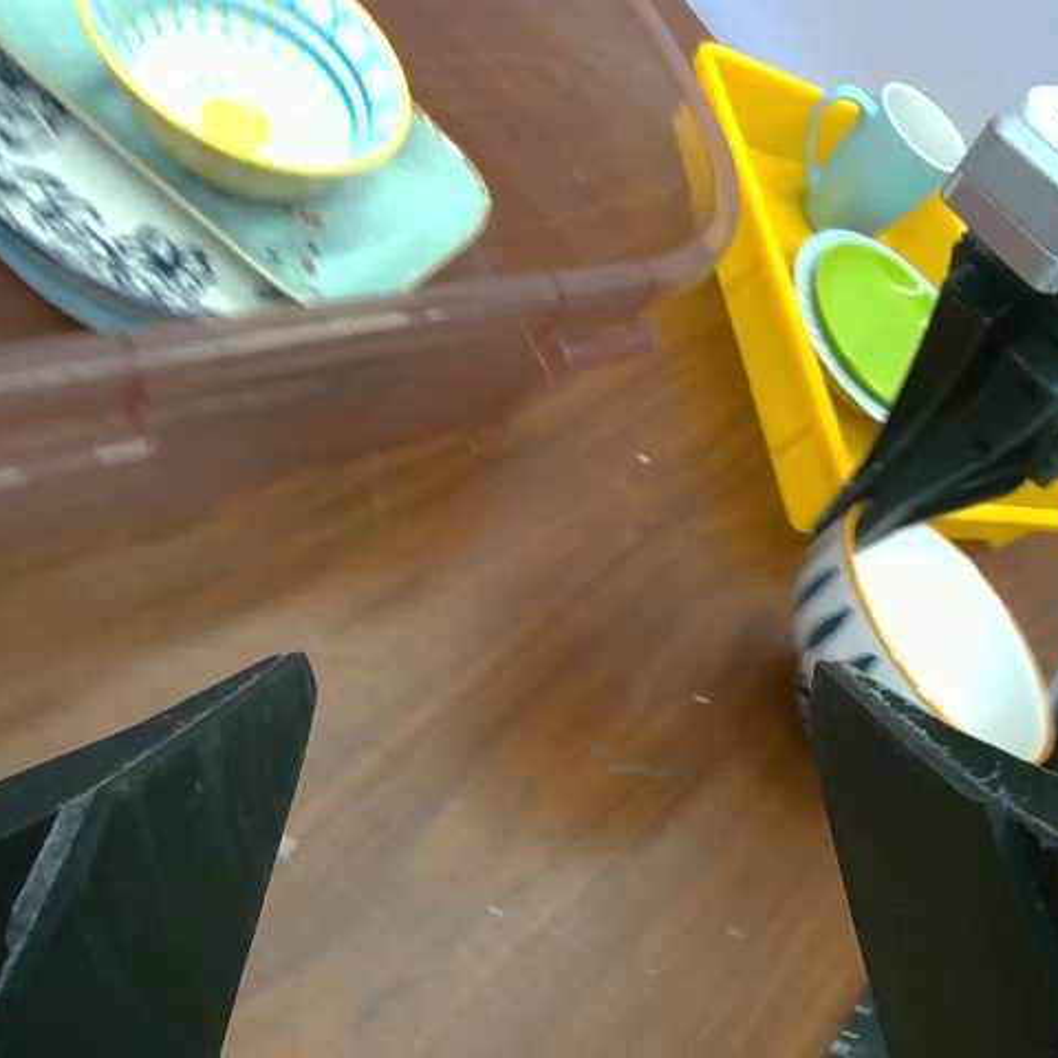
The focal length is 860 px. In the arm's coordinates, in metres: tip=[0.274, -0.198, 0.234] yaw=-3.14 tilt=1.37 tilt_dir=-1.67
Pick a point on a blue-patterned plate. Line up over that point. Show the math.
Blue-patterned plate: pixel (1, 133)
Spot straight below the gripper: (294, 854)
Gap right in the image ≈ -0.164 m
Gap up in the image ≈ 0.244 m
Image right, in the arm's axes = (cos(yaw), sin(yaw)) = (cos(-3.14), sin(-3.14)) = (-1.000, -0.002)
Image up, in the arm's axes = (-sin(yaw), cos(yaw)) = (0.002, -1.000)
Move = gap right × image right + gap up × image up = -0.164 × (-1.000, -0.002) + 0.244 × (0.002, -1.000) = (0.164, -0.244) m
New position = tip + move = (0.274, -0.198) + (0.164, -0.244) = (0.438, -0.442) m
Distance to move = √(0.164² + (-0.244)²) = 0.294 m
Lined up to begin with (within 0.02 m)? 0.294 ≥ 0.02, so no
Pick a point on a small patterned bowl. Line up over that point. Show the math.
Small patterned bowl: pixel (274, 98)
Spot straight below the gripper: (294, 854)
Gap right in the image ≈ -0.076 m
Gap up in the image ≈ 0.302 m
Image right, in the arm's axes = (cos(yaw), sin(yaw)) = (cos(-3.14), sin(-3.14)) = (-1.000, -0.002)
Image up, in the arm's axes = (-sin(yaw), cos(yaw)) = (0.002, -1.000)
Move = gap right × image right + gap up × image up = -0.076 × (-1.000, -0.002) + 0.302 × (0.002, -1.000) = (0.077, -0.302) m
New position = tip + move = (0.274, -0.198) + (0.077, -0.302) = (0.351, -0.500) m
Distance to move = √(0.077² + (-0.302)²) = 0.312 m
Lined up to begin with (within 0.02 m)? 0.312 ≥ 0.02, so no
